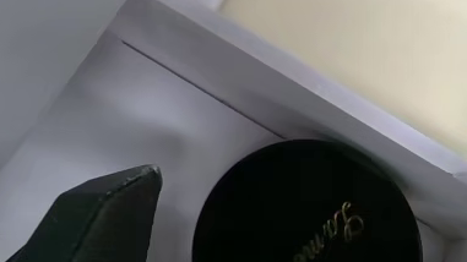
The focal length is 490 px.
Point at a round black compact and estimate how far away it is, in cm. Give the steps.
Location: (307, 261)
Edge pixels: (193, 259), (421, 259)
Size in the image = 421 - 193 = 228 px
Real size ≈ 5.0 cm
Depth = focal length × real size / size in the image = 490 × 5.0 / 228 = 10.7 cm
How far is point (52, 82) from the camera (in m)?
0.085
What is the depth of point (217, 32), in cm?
10.7
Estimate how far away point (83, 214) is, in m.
0.070
